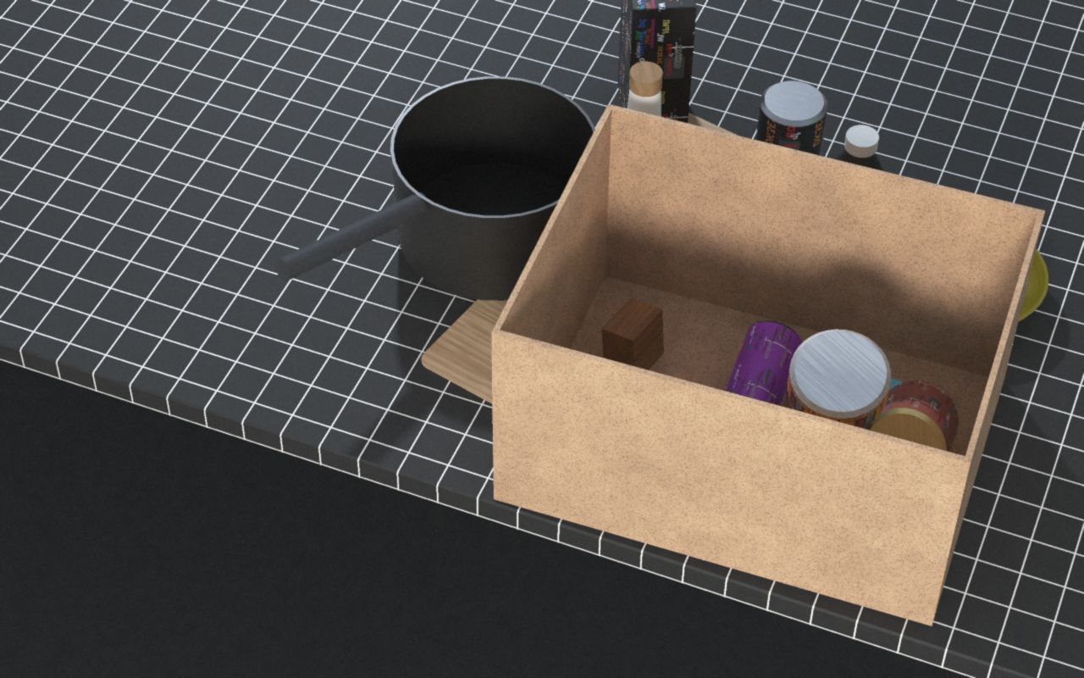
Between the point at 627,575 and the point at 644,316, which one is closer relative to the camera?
the point at 644,316

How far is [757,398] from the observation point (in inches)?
77.93

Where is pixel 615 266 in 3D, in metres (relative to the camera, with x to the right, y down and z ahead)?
(0.071, -0.070, 2.158)

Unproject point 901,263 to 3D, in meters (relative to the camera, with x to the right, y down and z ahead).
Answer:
(0.327, -0.068, 2.023)

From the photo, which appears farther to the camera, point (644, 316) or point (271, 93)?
point (271, 93)

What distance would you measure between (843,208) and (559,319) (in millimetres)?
276

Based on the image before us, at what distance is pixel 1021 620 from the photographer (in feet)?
6.251

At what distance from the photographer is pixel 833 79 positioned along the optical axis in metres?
2.379

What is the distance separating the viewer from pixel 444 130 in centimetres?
222.7

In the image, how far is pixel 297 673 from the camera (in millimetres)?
2613

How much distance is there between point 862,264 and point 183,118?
0.748 meters

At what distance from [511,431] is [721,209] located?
312 millimetres

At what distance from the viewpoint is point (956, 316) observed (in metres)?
2.046

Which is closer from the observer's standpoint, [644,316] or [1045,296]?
[644,316]

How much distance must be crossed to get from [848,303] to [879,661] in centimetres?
69.5

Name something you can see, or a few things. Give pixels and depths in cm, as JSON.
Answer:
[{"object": "pot", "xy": [473, 172], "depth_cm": 226.8}, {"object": "box", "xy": [660, 45], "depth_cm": 221.6}]

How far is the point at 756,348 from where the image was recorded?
201.4 centimetres

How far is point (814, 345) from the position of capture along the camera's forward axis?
1879 mm
